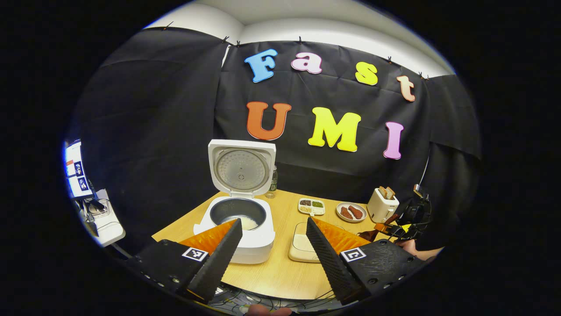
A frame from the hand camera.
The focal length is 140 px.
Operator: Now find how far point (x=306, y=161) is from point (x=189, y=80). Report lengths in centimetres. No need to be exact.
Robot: 102cm
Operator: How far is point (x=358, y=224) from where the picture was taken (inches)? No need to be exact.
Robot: 22in
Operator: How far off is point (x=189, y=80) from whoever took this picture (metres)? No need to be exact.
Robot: 0.64m
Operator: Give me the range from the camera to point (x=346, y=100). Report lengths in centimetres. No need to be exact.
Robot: 77cm
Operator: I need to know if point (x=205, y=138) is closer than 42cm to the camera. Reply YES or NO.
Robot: NO
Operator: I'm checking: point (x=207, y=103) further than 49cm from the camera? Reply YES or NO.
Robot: YES
